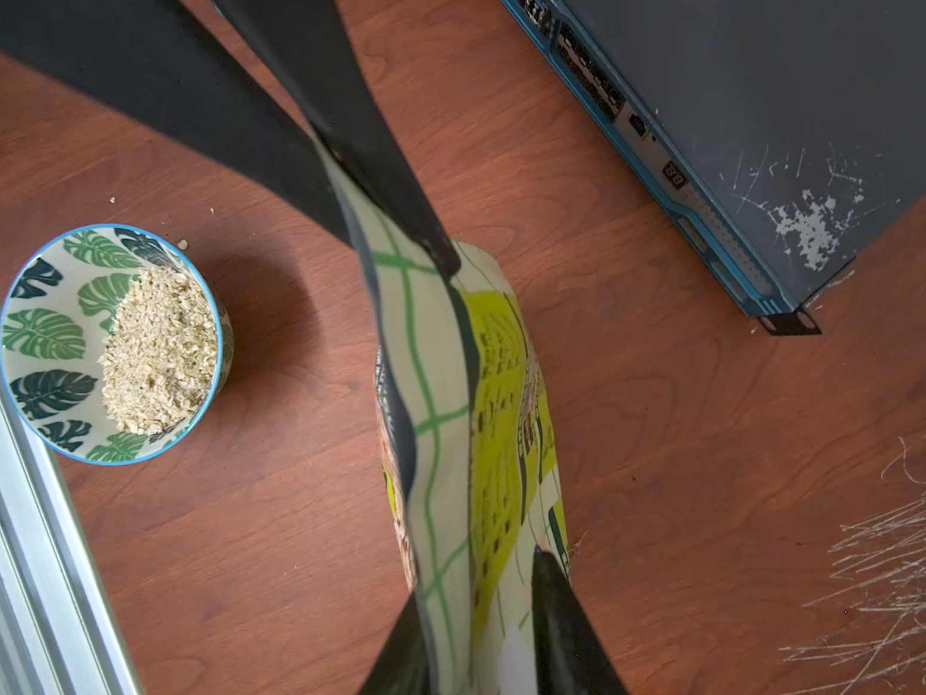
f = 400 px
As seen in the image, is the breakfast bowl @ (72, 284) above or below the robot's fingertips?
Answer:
In the image, the breakfast bowl @ (72, 284) is above the robot's fingertips.
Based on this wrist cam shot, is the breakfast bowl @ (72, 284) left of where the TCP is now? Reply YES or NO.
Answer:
YES.
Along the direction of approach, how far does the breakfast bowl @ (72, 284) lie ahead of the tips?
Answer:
0.161 m in the pointing direction.
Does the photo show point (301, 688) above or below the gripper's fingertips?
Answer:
Point (301, 688) appears below the gripper's fingertips in the photo.
